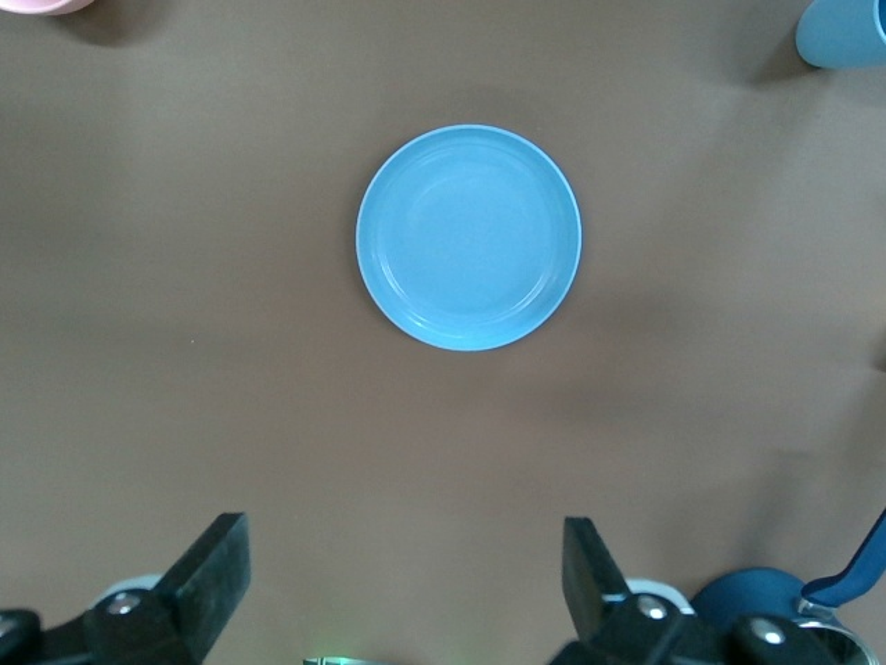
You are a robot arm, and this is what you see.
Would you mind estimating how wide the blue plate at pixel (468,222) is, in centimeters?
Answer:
Approximately 19.8 cm.
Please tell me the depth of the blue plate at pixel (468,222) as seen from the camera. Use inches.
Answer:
Approximately 19.1 in.
